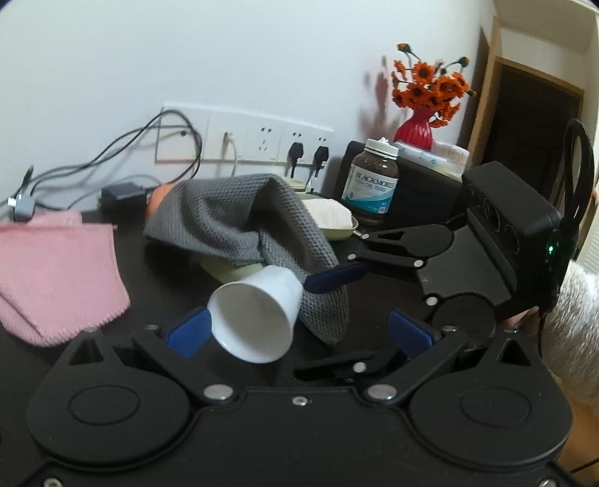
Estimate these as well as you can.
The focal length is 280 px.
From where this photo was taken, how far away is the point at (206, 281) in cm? 27.0 cm.
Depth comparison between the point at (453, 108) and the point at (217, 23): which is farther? The point at (453, 108).
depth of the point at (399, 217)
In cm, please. 56.2 cm.
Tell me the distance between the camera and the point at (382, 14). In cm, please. 53.7 cm.
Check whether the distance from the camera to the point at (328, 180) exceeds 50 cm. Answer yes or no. Yes.
